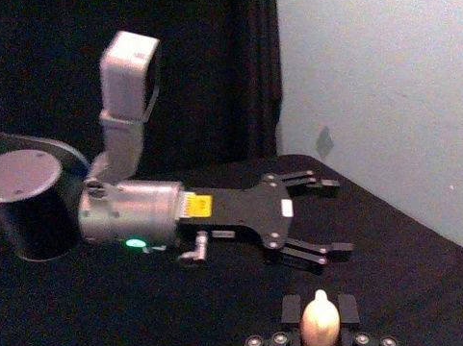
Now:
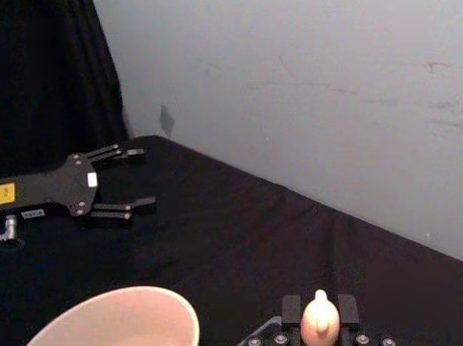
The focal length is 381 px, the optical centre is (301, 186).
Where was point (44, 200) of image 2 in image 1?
[238, 222]
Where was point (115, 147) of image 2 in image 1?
[310, 174]
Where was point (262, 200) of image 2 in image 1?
[436, 257]
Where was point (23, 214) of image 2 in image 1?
[213, 233]
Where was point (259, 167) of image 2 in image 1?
[430, 216]
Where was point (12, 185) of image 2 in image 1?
[208, 198]
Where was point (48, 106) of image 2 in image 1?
[215, 110]
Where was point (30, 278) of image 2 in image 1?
[189, 289]
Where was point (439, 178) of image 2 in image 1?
out of view
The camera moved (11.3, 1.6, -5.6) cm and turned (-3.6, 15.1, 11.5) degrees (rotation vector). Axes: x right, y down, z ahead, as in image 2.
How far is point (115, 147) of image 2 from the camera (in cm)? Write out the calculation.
In image 1: (310, 174)
Lens distortion: small
Without the rotation = (310, 174) rotated by (3.6, -15.1, -11.5) degrees = (203, 158)
Disparity in x = 203 − 115 = 88 px
Pixels from centre = 203 − 301 = -98 px
Depth = (focal length × move right − pixels from centre × move ahead) ÷ disparity = (381 × 11.3 − (-98) × (-5.6)) ÷ 88 = (4305.3 − 548.8) ÷ 88 = 3756.5 ÷ 88 = 42.7 cm
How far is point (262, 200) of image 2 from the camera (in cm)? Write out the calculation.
In image 1: (436, 257)
Lens distortion: small
Without the rotation = (436, 257) rotated by (3.6, -15.1, -11.5) degrees = (339, 212)
Disparity in x = 339 − 262 = 77 px
Pixels from centre = 339 − 301 = 38 px
Depth = (focal length × move right − pixels from centre × move ahead) ÷ disparity = (381 × 11.3 − 38 × (-5.6)) ÷ 77 = (4305.3 − (-212.8)) ÷ 77 = 4518.1 ÷ 77 = 58.7 cm
